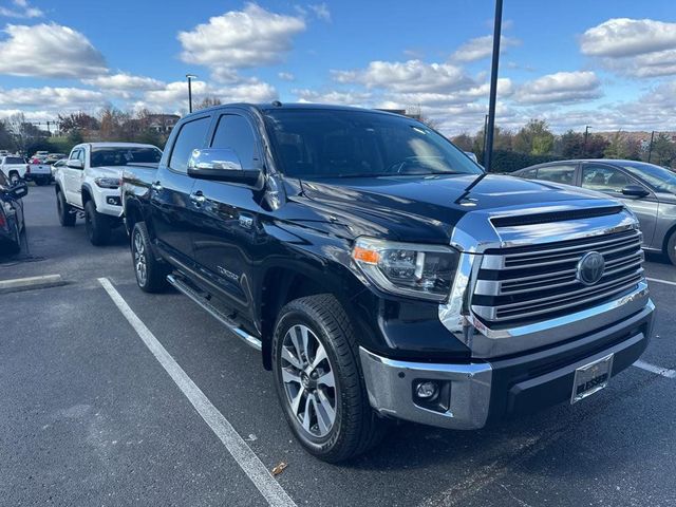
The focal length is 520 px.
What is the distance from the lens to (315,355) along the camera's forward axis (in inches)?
113

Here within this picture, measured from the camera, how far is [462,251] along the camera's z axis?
90.8 inches

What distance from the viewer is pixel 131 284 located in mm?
6730

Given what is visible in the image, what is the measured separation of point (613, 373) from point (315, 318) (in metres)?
1.63

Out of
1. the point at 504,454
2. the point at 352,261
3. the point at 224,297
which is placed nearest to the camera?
the point at 352,261

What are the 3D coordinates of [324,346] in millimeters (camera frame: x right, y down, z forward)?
(-67, 472, 2646)

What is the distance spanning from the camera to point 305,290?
3102mm

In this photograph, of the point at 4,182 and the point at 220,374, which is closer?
the point at 220,374

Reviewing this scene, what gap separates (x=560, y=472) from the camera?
110 inches

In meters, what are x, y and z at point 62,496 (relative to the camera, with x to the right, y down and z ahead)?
(-1.37, 1.21, 2.61)

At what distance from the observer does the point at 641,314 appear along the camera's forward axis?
9.94ft

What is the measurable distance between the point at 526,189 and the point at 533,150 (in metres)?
41.9

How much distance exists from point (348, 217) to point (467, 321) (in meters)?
0.80

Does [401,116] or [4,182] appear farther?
[4,182]

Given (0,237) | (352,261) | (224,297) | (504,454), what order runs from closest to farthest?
1. (352,261)
2. (504,454)
3. (224,297)
4. (0,237)

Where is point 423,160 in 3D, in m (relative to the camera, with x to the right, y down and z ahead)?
(0.64, -0.70, 3.92)

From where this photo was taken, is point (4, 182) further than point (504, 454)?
Yes

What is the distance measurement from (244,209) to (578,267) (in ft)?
6.67

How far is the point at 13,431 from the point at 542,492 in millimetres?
3079

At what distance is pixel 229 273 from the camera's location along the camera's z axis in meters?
3.78

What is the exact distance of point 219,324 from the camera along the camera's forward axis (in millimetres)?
5156

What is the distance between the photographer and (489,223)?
236cm

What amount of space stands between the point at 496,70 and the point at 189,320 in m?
9.09
